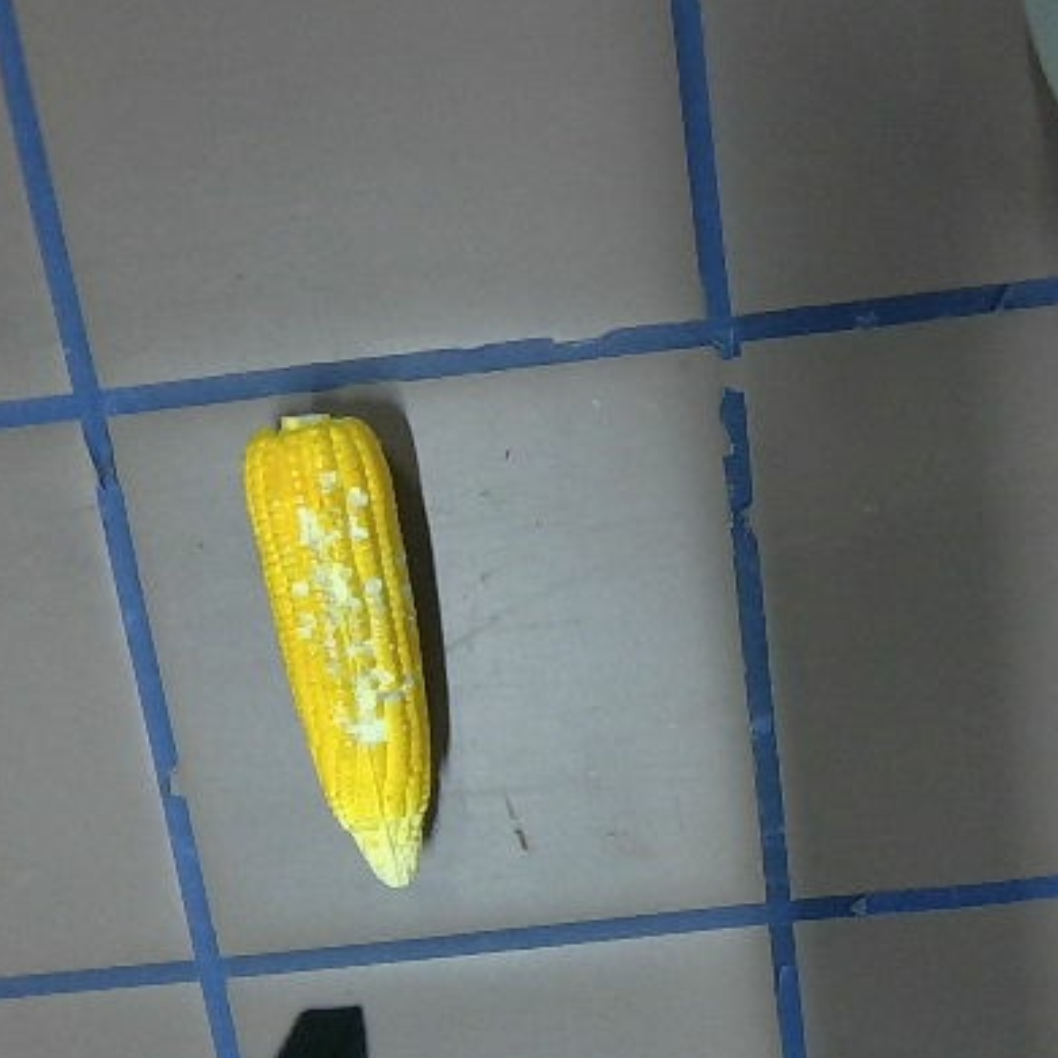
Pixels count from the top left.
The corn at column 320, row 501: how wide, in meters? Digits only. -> 0.046
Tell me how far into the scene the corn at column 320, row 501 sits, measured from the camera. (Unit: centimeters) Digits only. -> 42.9
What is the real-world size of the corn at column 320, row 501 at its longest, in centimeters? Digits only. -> 18.3
